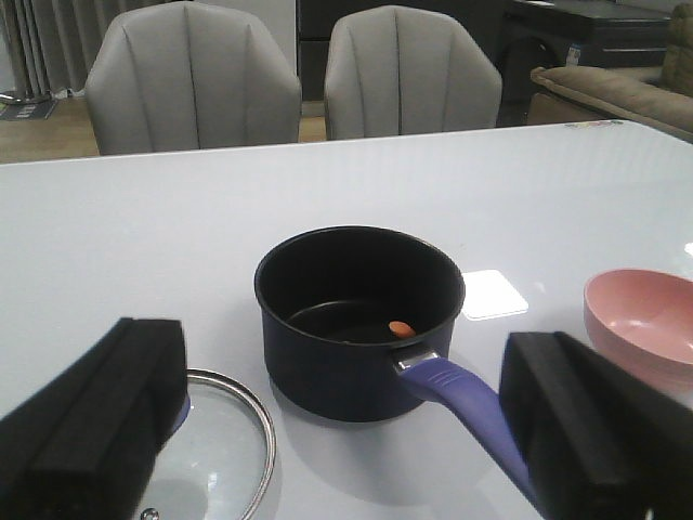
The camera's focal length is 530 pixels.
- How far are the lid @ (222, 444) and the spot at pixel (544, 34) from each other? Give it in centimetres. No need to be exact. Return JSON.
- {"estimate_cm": 192}
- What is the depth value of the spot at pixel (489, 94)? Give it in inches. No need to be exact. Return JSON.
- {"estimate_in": 51}
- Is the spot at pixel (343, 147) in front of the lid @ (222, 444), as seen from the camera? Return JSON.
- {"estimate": false}
